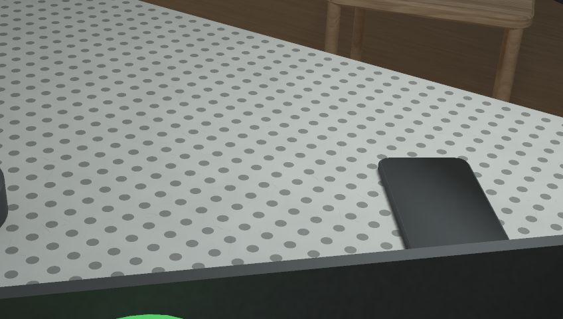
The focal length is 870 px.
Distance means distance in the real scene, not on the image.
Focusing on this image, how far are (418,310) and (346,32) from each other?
2.48 meters

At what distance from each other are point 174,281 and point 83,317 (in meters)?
0.04

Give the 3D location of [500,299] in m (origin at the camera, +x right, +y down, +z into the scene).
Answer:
(0.113, 0.072, 0.448)

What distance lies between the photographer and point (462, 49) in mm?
2797

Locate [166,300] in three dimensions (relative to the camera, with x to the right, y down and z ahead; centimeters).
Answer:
(-5.3, 6.5, 40.1)

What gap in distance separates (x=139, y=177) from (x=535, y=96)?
79.22 inches

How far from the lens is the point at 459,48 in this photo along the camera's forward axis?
2800 millimetres

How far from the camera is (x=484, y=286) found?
0.44m

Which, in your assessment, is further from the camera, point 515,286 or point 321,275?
point 515,286

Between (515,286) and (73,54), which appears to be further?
(73,54)

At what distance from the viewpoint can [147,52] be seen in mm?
919

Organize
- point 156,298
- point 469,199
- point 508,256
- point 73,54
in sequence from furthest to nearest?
point 73,54 → point 469,199 → point 508,256 → point 156,298

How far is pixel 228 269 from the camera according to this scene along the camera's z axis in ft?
1.34

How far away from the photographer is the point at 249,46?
946 millimetres

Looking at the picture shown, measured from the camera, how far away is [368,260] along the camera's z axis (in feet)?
1.38

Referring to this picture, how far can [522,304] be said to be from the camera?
453mm

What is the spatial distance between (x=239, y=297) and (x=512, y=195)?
0.36m
